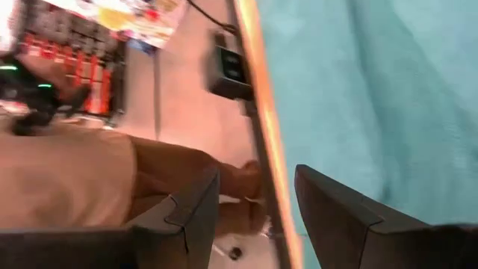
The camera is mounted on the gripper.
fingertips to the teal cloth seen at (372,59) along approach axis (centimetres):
8.9
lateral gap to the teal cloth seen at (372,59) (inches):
3.4 right
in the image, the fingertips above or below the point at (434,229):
above
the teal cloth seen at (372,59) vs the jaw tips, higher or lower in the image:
higher
